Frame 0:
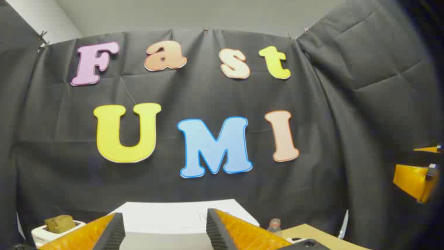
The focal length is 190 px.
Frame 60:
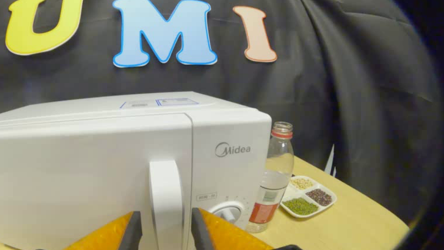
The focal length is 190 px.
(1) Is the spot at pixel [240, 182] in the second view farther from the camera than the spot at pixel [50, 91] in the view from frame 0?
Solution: no
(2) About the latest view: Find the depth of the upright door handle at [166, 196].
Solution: 4.7in
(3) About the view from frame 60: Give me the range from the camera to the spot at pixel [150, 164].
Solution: 5.3in
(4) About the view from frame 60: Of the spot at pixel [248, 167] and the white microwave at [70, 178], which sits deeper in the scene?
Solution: the spot at pixel [248, 167]
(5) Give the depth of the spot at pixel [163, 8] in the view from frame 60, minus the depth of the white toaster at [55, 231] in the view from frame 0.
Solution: 7.8in
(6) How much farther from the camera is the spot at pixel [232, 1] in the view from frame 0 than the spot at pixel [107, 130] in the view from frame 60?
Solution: 83.2in
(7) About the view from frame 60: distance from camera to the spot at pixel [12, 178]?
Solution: 3.3in
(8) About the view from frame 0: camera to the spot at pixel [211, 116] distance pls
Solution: 38.8in
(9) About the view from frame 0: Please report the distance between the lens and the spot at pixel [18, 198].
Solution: 18.3in
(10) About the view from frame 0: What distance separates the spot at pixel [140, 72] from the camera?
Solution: 38.6in
